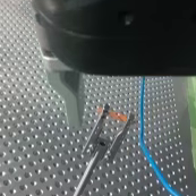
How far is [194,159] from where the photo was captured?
0.58 metres

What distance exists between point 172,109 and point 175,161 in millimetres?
154

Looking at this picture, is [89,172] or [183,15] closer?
[183,15]

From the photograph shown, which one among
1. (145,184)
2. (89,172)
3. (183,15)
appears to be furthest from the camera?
(145,184)

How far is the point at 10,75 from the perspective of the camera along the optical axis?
23.31 inches

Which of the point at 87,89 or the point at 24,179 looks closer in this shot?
the point at 24,179

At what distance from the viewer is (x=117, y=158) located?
520 mm

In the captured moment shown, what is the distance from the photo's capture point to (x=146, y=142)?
0.57 meters

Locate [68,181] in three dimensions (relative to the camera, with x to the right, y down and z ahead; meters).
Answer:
(-0.039, 0.110, 0.455)

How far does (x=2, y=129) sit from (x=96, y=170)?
0.468 ft

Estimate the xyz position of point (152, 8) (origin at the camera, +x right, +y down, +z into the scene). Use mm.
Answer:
(12, -20, 77)

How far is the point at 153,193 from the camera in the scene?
0.49 meters

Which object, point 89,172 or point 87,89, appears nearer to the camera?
point 89,172

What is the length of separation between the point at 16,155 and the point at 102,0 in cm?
40.9

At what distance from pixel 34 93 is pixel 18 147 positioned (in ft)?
0.42

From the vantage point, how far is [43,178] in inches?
17.54

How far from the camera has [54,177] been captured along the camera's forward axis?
451 mm

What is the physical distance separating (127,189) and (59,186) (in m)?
0.10

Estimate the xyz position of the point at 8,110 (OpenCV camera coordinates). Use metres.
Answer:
(-0.133, 0.019, 0.521)

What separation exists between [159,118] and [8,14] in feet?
1.30

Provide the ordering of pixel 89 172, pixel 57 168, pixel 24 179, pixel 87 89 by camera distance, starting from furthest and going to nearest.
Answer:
pixel 87 89
pixel 57 168
pixel 24 179
pixel 89 172

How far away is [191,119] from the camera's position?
0.68 metres

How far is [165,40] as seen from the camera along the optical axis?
0.279 feet
